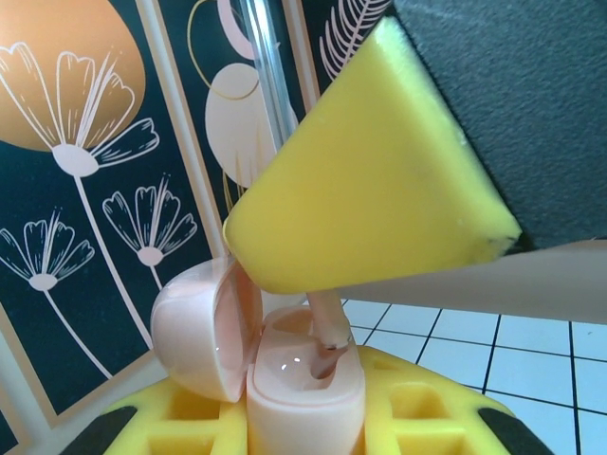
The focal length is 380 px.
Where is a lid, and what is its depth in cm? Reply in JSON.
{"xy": [207, 318], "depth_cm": 6.2}
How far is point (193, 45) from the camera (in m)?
0.655
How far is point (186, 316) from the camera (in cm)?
6.3
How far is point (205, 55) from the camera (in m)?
0.675
